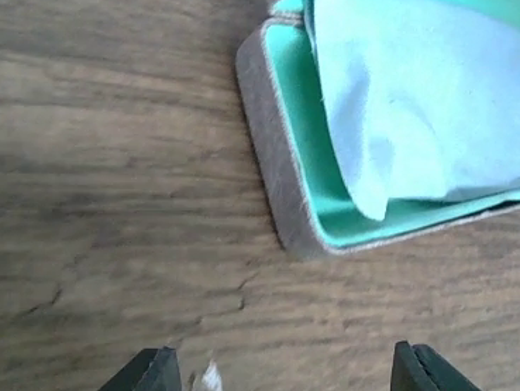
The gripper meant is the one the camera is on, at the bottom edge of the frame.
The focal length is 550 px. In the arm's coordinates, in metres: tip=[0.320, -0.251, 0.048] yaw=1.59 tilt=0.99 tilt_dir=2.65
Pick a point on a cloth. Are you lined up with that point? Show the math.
Cloth: at (423, 75)
Spot straight below the gripper: (185, 386)
Offset right in the image ≈ 0.067 m
Offset up in the image ≈ 0.095 m
Image right, in the arm's axes = (cos(yaw), sin(yaw)) = (cos(1.59), sin(1.59)) = (-0.019, 1.000)
Image up, in the arm's axes = (-sin(yaw), cos(yaw)) = (-1.000, -0.019)
Move = offset right × image right + offset up × image up = 0.067 × (-0.019, 1.000) + 0.095 × (-1.000, -0.019) = (-0.096, 0.065) m
Target = tip + move = (0.320, -0.251) + (-0.096, 0.065) = (0.224, -0.186) m
Length of the move = √((-0.096)² + 0.065²) = 0.116 m
Lined up (within 0.02 m)? 0.116 ≥ 0.02, so no
